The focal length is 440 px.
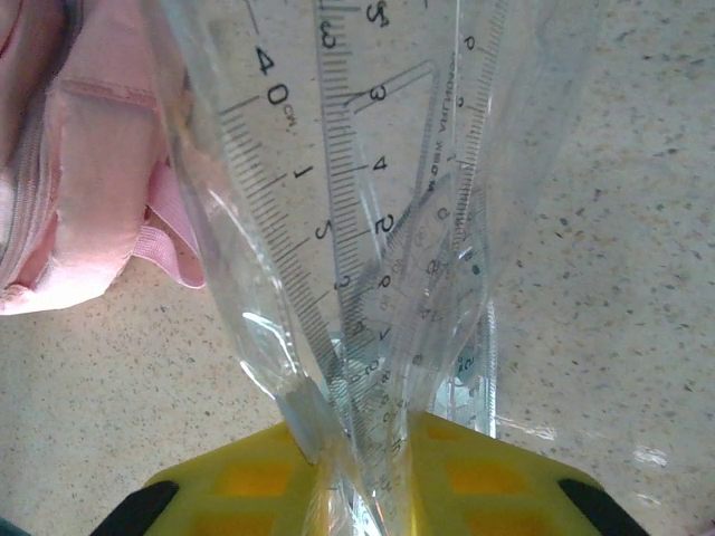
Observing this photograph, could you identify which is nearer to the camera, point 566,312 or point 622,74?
point 622,74

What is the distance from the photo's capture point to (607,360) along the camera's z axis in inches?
7.06

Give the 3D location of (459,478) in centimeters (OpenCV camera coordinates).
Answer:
(1.6, 3.3, 7.1)

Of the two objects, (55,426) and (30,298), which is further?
(55,426)

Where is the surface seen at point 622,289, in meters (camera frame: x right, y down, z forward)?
(0.105, 0.007, 0.173)

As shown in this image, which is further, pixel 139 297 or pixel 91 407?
pixel 91 407

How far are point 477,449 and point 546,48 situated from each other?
161 mm

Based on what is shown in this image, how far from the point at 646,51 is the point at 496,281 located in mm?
101

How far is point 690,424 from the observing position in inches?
6.71

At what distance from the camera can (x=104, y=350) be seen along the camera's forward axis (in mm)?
319

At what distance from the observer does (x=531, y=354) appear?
192 millimetres

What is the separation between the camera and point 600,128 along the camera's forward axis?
16.6 cm

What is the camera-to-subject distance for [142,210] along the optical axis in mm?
231

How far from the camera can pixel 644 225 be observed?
0.544 ft

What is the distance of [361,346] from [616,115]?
5.51 inches

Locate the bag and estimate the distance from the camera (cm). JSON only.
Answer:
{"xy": [67, 168], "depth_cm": 20.0}

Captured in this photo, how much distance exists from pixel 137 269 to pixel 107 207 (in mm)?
81

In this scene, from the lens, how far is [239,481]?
0.233 ft
